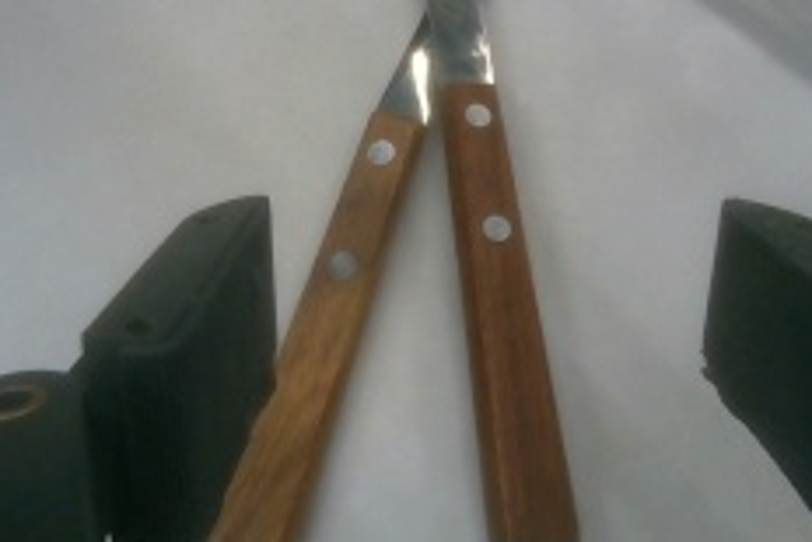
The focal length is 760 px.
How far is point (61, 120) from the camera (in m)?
0.201
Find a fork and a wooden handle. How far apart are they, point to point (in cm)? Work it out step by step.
Fork: at (271, 491), depth ≈ 14.4 cm
Wooden handle: at (257, 536), depth ≈ 14.1 cm
Offset in the image plane ≈ 0.8 cm
Depth offset = 14.4 - 14.1 = 0.3 cm
Distance = sqrt(offset in the image plane^2 + depth offset^2) = sqrt(0.8^2 + 0.3^2) = 0.9 cm
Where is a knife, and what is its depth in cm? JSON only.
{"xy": [519, 431], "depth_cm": 14.1}
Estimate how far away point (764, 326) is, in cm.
8.5
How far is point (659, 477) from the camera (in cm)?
14.5
